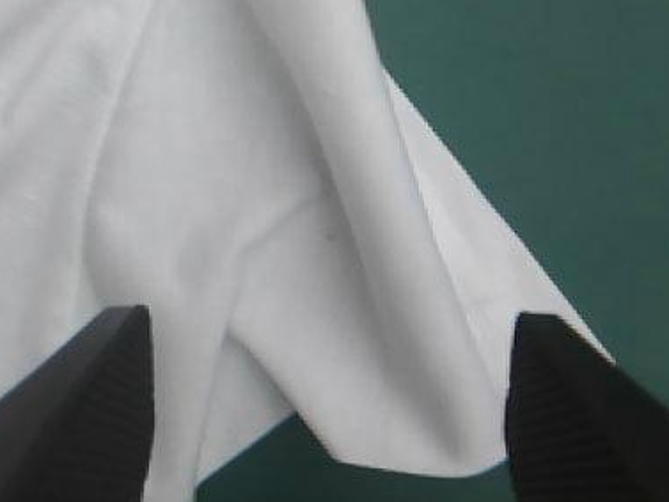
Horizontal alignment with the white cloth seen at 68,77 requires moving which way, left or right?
left

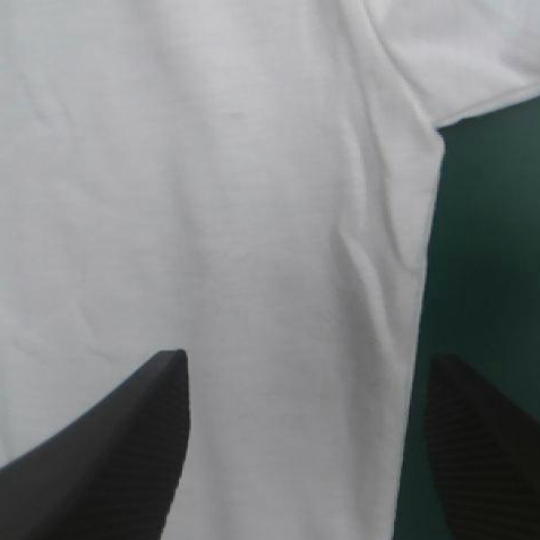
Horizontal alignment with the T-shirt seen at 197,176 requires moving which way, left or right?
left

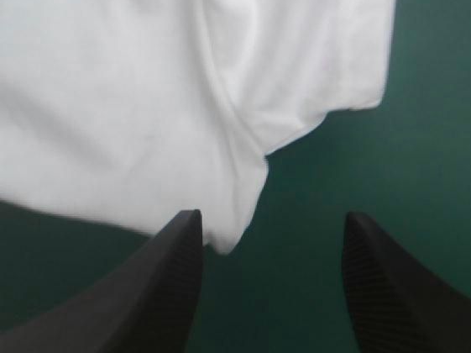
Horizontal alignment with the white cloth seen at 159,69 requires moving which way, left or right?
left

